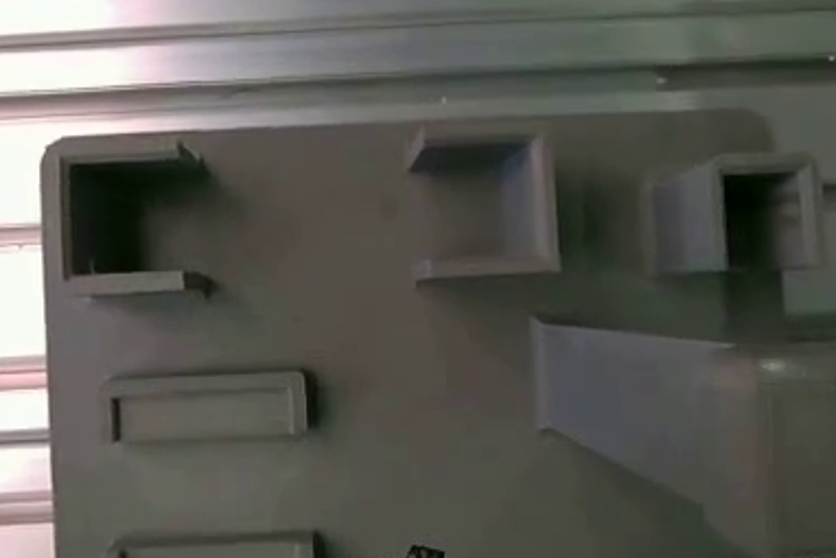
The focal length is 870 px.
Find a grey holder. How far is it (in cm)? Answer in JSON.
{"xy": [802, 445], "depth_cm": 11.5}
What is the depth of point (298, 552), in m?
0.239
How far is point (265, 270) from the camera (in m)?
0.252
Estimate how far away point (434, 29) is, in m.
0.262
